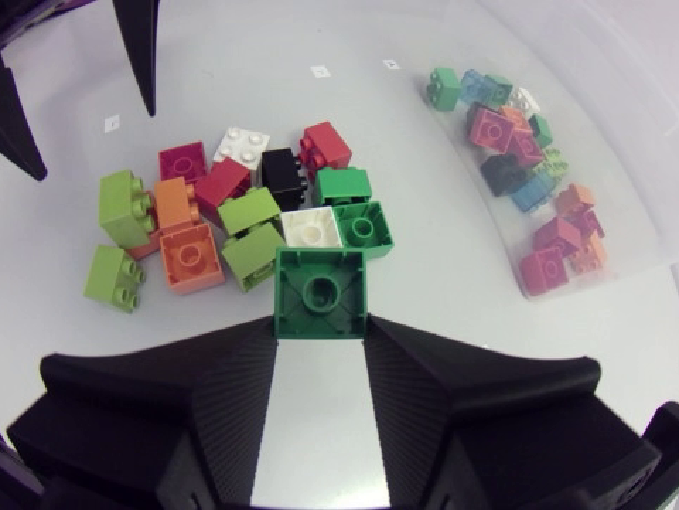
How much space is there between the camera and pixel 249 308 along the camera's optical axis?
0.18m

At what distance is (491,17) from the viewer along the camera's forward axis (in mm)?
457

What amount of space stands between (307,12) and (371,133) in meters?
0.22

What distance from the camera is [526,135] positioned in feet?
0.59

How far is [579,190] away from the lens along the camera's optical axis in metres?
0.15

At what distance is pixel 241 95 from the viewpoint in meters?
0.24

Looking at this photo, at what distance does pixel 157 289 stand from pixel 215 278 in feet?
0.14

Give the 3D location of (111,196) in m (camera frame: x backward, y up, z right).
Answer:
(-0.134, 0.029, -0.118)

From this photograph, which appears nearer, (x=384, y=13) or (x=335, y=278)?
(x=335, y=278)

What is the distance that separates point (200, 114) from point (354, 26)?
0.758 feet

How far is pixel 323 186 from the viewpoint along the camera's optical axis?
0.19m

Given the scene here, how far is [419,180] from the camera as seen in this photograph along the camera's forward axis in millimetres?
244

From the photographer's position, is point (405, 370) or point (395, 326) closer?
point (405, 370)

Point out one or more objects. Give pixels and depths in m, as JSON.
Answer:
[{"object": "green brick", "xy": [321, 293], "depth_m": 0.109}]

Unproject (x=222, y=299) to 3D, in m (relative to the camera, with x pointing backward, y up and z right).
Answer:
(-0.182, -0.027, -0.069)

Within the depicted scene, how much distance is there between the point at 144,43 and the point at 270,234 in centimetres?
11.9

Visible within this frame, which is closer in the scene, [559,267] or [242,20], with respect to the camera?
[559,267]

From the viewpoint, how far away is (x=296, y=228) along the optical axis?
185 millimetres
